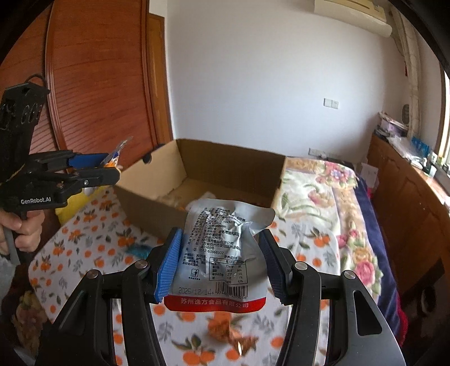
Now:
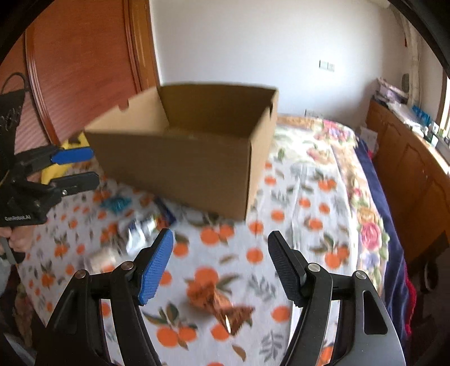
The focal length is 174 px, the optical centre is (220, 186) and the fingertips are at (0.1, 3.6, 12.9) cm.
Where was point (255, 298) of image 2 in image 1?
[258, 331]
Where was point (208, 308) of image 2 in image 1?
[225, 338]
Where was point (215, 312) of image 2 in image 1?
[230, 341]
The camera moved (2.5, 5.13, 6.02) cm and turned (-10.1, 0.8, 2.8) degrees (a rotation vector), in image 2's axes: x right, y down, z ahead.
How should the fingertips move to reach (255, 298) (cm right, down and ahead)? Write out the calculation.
In image 1: (258, 331)
Lens distortion: too large to triangulate
Depth by eye ~ 15.7 cm
Right of the camera ~ 3.8 cm
Down from the camera ~ 12.1 cm
From the fingertips = (right, down, depth) - fingertips = (3.8, 12.1, 15.7) - (0.1, 3.6, 12.9) = (3.7, 8.5, 2.8) cm
Would the fingertips close on that exact spot? no
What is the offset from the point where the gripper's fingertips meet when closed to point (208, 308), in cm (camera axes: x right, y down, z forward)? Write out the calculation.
In image 1: (225, 338)
Lens distortion: too large to triangulate
Depth by eye ~ 14.4 cm
Right of the camera ~ -1.2 cm
Down from the camera ~ 12.3 cm
From the fingertips = (right, down, depth) - fingertips = (-1.2, 12.3, 14.4) - (0.1, 3.6, 12.9) = (-1.3, 8.7, 1.5) cm
Would the fingertips close on that exact spot? no
